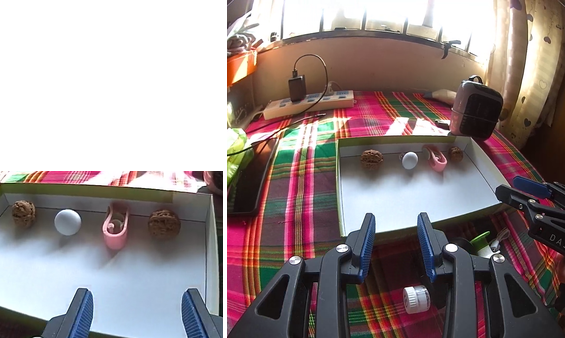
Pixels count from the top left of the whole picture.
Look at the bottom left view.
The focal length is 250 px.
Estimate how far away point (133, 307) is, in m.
0.185
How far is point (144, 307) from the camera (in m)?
0.185
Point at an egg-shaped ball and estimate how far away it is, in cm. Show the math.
Position in the image: (68, 222)
Edge pixels: (67, 209), (67, 236)
Size in pixels = 236 - 209 = 27 px
Physical size ~ 2.6 cm
Depth = focal length * physical size / size in pixels = 250 * 2.6 / 27 = 24.1 cm
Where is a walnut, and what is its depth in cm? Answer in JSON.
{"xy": [23, 213], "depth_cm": 23.6}
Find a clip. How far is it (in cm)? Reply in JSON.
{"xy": [115, 230], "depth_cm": 22.9}
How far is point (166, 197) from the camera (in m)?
0.237
